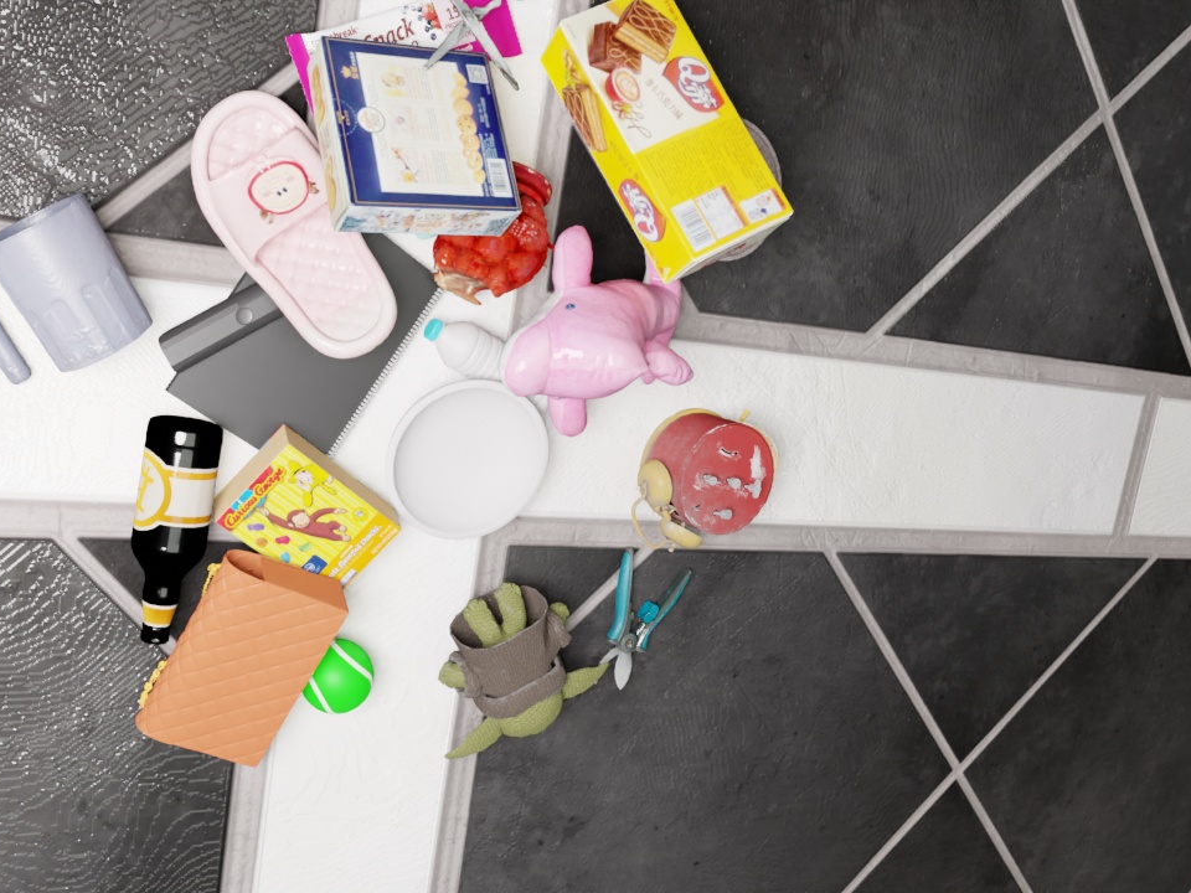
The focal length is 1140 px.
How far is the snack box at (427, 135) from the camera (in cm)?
87.6
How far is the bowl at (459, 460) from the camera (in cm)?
100.4
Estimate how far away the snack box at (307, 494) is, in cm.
94.9
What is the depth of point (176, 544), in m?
0.876
